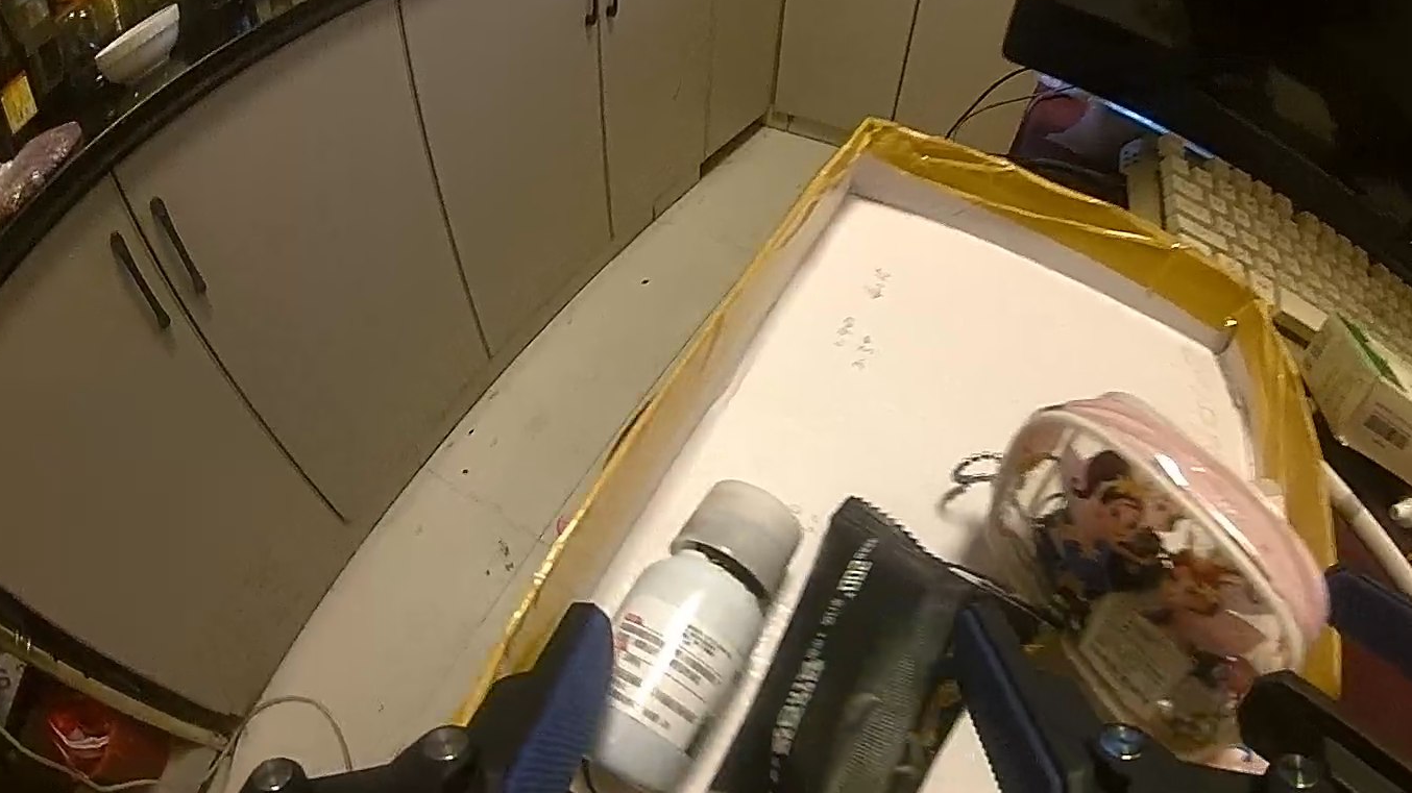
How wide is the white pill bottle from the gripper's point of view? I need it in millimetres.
32 mm
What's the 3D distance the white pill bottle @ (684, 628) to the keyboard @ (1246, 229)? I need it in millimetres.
392 mm
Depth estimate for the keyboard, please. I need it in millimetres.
307 mm
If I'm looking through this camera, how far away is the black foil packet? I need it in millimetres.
131 mm
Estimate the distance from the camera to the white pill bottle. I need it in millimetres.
137 mm
